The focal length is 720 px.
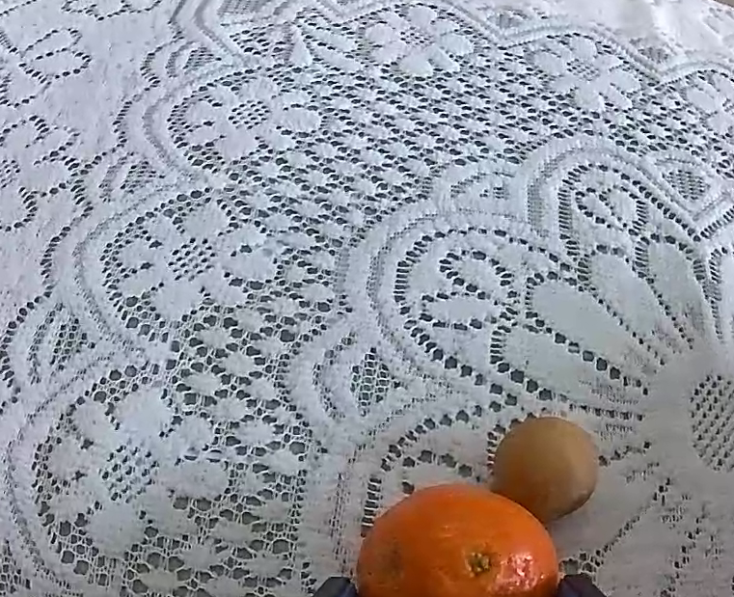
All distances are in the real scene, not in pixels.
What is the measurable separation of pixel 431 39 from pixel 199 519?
228mm

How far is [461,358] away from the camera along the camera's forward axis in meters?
0.212

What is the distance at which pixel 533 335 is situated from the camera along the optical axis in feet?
0.718

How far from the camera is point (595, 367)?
8.40 inches

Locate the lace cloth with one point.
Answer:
(260, 260)

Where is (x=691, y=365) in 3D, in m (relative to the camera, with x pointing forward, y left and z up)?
(0.216, -0.105, -0.019)

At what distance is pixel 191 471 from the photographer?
18.8 cm

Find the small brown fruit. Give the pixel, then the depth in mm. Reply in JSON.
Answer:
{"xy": [547, 464], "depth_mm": 172}

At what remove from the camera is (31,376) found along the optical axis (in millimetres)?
201

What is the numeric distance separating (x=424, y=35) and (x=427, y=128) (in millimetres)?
66

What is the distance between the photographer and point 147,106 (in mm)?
271

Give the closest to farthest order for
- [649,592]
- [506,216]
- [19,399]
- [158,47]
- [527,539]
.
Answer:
[527,539] < [649,592] < [19,399] < [506,216] < [158,47]

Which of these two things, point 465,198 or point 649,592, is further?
point 465,198

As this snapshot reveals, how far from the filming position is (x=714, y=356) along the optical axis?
21.9cm

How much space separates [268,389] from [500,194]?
0.363ft

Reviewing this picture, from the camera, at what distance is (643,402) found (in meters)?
0.208

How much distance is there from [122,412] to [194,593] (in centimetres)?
5.6

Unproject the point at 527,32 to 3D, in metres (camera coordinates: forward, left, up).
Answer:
(0.321, -0.072, 0.129)

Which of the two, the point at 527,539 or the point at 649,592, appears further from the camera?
the point at 649,592
